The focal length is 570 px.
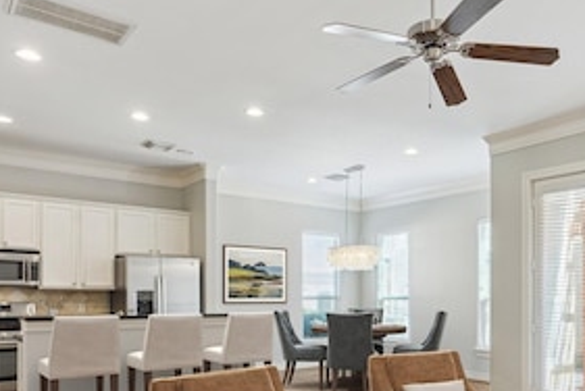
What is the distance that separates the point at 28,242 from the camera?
21.4ft

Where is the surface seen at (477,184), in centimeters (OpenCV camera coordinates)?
(253, -13, 758)

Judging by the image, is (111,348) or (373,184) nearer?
(111,348)

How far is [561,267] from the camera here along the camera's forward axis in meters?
4.92

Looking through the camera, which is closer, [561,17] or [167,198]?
[561,17]

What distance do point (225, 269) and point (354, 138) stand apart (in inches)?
115

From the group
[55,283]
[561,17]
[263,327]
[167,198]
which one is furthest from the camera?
[167,198]

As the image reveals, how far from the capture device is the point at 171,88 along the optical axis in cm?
475

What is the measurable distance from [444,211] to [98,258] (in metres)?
4.56

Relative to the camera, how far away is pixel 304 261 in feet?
29.2

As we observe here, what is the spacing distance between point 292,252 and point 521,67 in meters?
5.15

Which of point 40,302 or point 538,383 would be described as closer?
point 538,383

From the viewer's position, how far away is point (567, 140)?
16.3ft

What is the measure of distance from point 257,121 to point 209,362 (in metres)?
2.23

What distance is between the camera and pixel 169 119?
18.2ft

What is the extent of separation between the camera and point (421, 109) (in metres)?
4.94

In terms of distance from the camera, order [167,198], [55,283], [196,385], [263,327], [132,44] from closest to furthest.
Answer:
[196,385] < [132,44] < [263,327] < [55,283] < [167,198]

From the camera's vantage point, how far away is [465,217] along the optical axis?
769 cm

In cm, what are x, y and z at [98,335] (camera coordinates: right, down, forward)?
(-137, 103, 420)

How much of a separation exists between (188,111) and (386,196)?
4357mm

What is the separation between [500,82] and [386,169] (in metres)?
3.04

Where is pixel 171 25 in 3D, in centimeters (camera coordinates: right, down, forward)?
(-69, -97, 370)

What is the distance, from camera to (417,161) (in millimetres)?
6777
